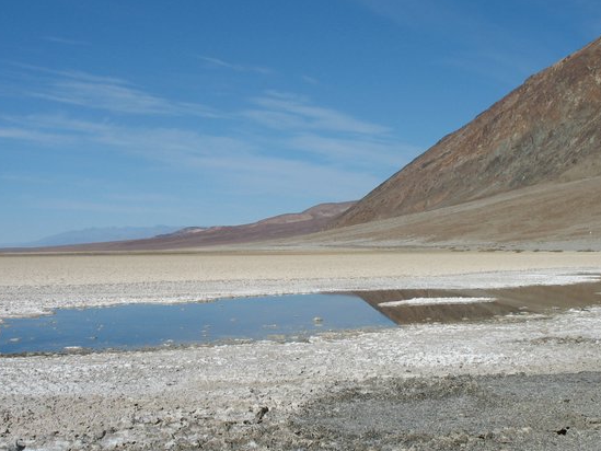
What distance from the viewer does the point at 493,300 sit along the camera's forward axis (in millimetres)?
18577

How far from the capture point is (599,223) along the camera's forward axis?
74.0 metres

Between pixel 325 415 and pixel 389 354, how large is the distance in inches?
147

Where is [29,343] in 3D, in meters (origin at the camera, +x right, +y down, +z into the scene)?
(-5.00, 2.17, 12.84)

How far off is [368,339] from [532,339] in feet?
9.17

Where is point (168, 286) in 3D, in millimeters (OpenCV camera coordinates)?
(-5232, 2414, 27346)

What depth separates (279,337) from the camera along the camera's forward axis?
1283 centimetres

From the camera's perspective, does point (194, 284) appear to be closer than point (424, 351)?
No

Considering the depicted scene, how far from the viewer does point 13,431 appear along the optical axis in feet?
21.6

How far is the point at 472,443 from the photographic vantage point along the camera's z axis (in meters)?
5.69

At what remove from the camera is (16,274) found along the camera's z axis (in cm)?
3740

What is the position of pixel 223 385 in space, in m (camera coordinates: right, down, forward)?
(-0.95, 2.00, 8.54)

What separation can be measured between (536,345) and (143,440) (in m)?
6.83

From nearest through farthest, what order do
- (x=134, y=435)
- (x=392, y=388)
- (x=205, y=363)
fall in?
(x=134, y=435), (x=392, y=388), (x=205, y=363)

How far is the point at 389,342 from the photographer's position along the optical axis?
460 inches

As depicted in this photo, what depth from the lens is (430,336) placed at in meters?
12.1

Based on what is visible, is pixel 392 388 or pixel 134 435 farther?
pixel 392 388

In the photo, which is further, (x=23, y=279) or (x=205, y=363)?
(x=23, y=279)

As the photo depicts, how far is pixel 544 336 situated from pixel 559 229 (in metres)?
70.9

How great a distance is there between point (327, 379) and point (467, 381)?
69.6 inches

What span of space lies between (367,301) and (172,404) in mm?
12772

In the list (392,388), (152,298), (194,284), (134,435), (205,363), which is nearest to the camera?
(134,435)

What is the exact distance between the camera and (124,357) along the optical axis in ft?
35.7
